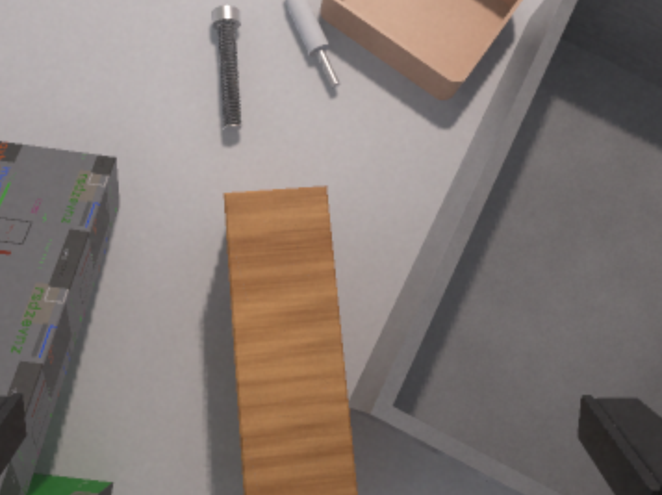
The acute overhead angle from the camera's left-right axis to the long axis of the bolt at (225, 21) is 85°.
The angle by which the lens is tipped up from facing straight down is 11°.
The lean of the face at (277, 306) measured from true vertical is 90°.
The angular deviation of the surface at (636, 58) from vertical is 0°.
